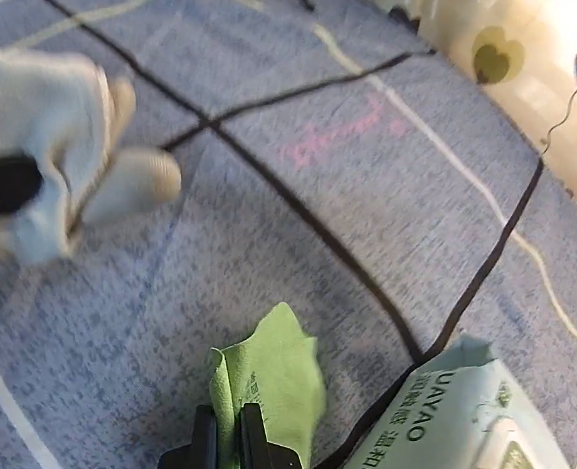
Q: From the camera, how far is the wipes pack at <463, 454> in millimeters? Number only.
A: 102
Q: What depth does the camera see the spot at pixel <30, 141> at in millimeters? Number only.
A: 82
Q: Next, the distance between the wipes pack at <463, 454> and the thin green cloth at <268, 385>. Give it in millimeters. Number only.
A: 71
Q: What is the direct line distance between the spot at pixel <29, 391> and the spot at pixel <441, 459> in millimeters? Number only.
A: 154
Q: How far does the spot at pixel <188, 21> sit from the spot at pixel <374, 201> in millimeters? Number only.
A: 196
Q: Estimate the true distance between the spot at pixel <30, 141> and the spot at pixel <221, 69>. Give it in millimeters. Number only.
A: 178
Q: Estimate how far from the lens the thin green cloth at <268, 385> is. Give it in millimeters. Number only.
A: 120
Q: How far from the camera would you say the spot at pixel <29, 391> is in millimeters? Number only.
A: 114
